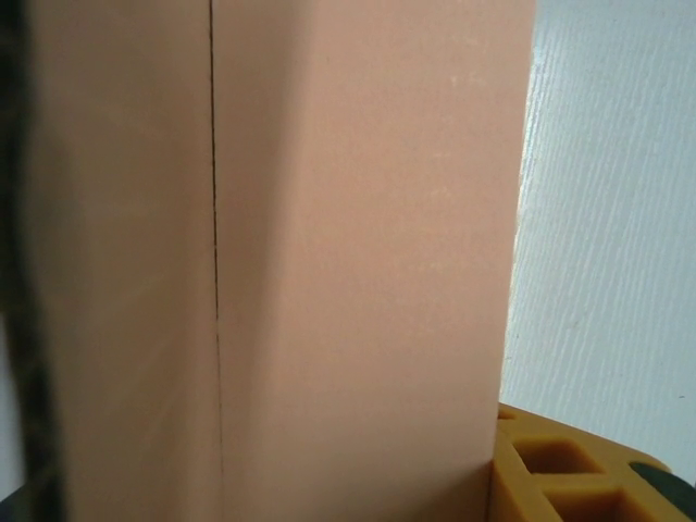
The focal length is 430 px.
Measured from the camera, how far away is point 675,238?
170 mm

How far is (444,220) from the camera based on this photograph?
0.059 m

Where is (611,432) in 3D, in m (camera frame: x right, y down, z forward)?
(0.114, 0.073, 0.180)

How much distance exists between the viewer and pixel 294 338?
0.197 ft

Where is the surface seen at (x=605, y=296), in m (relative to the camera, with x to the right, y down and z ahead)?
(0.105, 0.014, 0.170)

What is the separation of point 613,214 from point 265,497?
0.539 feet

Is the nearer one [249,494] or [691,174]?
[249,494]

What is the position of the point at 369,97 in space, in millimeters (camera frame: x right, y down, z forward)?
(3, -21, 55)

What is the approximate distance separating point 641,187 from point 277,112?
16.7cm

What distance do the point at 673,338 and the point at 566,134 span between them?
9.8cm

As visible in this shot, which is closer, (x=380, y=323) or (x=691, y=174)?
(x=380, y=323)

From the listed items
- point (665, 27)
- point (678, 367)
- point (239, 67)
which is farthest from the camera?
point (678, 367)

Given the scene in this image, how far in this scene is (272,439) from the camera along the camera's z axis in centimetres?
6.2

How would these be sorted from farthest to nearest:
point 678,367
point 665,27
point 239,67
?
point 678,367 > point 665,27 > point 239,67

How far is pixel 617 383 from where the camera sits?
0.176m

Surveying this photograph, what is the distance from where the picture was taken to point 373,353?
62mm

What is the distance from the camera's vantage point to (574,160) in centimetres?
16.1

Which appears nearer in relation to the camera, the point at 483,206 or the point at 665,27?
the point at 483,206

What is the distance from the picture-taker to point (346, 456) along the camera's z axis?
64 mm

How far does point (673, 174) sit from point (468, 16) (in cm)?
15.9

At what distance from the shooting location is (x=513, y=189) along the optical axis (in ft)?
0.195

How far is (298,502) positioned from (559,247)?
142 mm

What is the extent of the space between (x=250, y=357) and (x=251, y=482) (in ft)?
0.065
